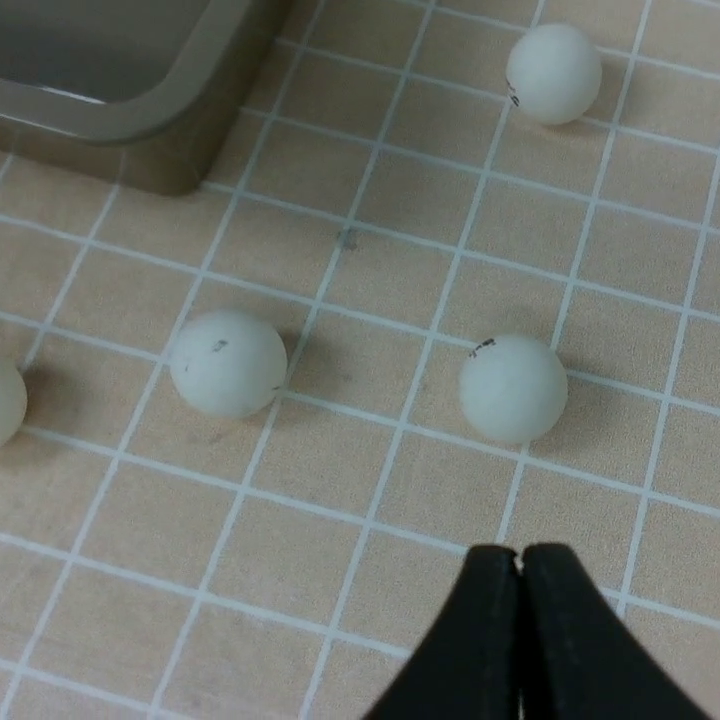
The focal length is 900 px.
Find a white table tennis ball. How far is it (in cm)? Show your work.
Location: (552, 66)
Edge pixels: (506, 74), (601, 74)
Size in pixels = 601 - 506 = 95 px
Actual size: about 3.9 cm
Depth = focal length * actual size / size in pixels = 900 * 3.9 / 95 = 36.9 cm
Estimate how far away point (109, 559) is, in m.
0.32
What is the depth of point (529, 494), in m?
0.34
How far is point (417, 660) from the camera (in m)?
0.09
